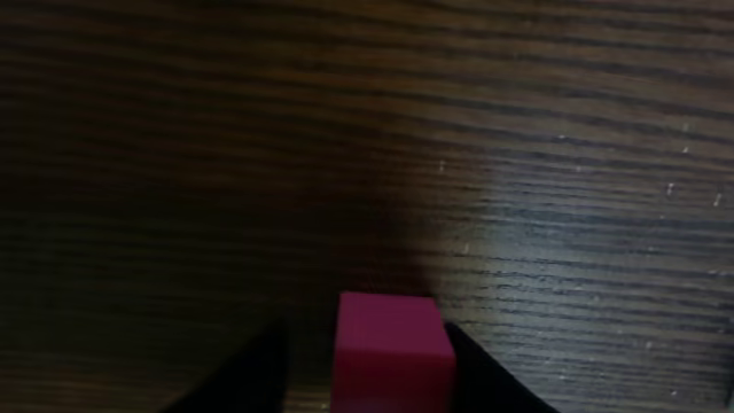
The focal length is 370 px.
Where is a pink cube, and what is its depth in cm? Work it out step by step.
Pixel: (393, 357)
Edge pixels: (335, 352), (454, 357)
Apparent size = √((454 − 335)² + (357 − 352)²) = 119 px
Real size ≈ 2.5 cm
Depth = focal length × real size / apparent size = 370 × 2.5 / 119 = 7.8 cm
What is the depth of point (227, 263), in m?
0.101
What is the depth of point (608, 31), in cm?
8.9
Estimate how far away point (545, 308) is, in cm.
10.3
